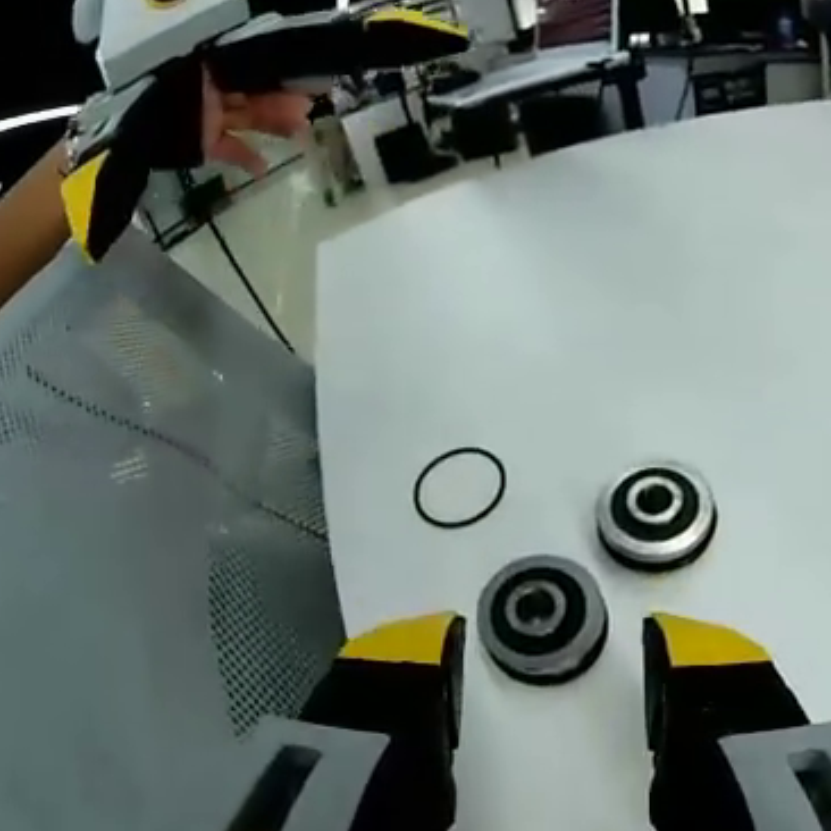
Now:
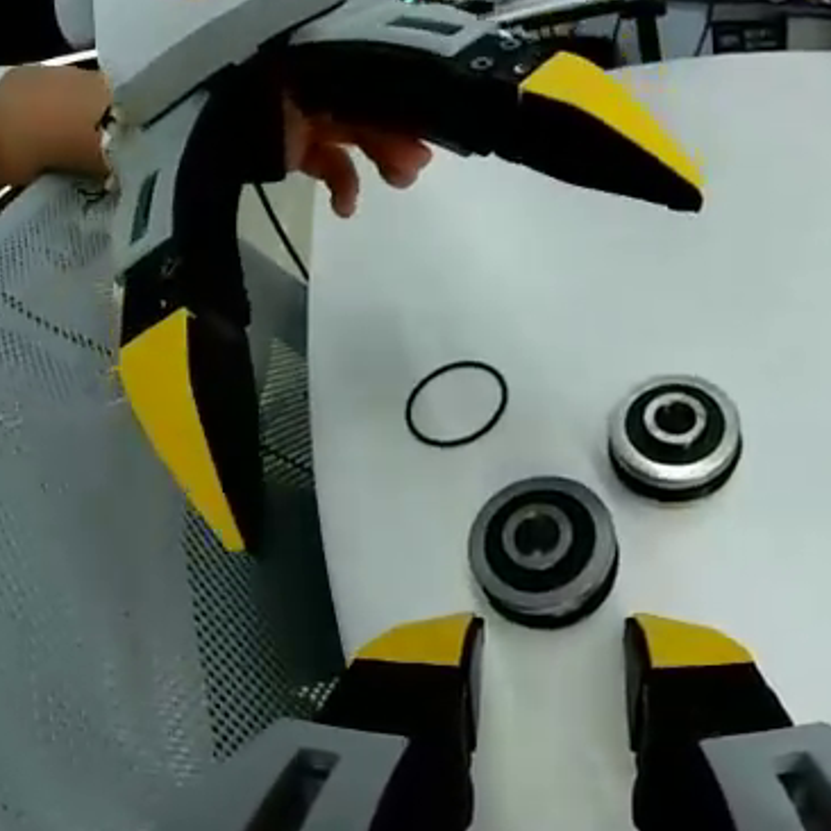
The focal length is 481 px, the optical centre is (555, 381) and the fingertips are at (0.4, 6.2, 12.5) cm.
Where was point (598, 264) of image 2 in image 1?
[583, 345]
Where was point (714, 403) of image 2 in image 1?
[689, 484]
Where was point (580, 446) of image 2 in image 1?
[572, 527]
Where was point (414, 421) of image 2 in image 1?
[421, 503]
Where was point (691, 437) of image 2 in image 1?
[669, 515]
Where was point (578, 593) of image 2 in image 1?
[574, 653]
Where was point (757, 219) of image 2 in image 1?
[732, 280]
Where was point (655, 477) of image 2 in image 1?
[639, 553]
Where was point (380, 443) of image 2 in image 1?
[390, 521]
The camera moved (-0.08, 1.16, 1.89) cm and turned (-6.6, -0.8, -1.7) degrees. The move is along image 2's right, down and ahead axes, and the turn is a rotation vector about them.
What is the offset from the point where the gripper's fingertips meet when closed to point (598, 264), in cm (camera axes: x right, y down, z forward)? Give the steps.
In image 1: (583, 345)
Lens distortion: too large to triangulate
Depth ≈ 23.4 cm
Right of the camera = (x - centre x) * depth / focal length = (598 - 555) * 23.4 / 481 = 2.1 cm
Down from the camera = (y - centre y) * depth / focal length = (264 - 381) * 23.4 / 481 = -5.7 cm
From the fingertips = (right, down, depth) - fingertips = (2.1, -5.7, 23.4) - (0.4, 6.2, 12.5) = (1.7, -11.9, 10.9) cm
If I closed now, would that point be between the fingertips? no
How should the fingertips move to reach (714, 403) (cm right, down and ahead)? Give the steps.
In image 1: (689, 484)
Lens distortion: too large to triangulate
Depth ≈ 14.6 cm
Right of the camera ≈ 5.0 cm
Down from the camera ≈ 0.7 cm
From the fingertips = (right, down, depth) - fingertips = (5.0, 0.7, 14.6) - (0.4, 6.2, 12.5) = (4.6, -5.5, 2.1) cm
If I closed now, would that point be between the fingertips? no
